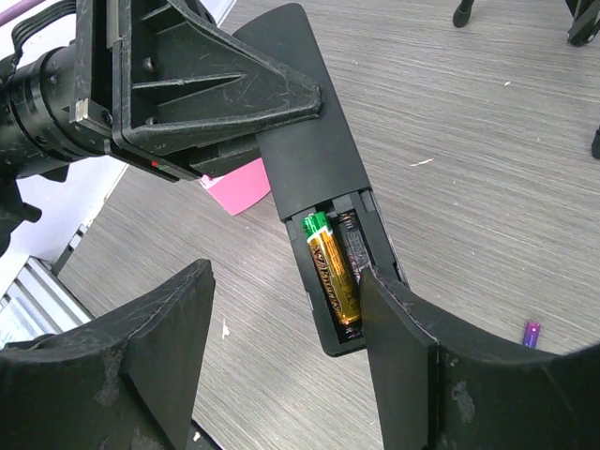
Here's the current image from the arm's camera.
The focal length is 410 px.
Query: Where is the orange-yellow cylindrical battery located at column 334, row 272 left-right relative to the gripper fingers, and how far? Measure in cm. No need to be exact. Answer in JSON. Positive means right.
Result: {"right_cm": 2}
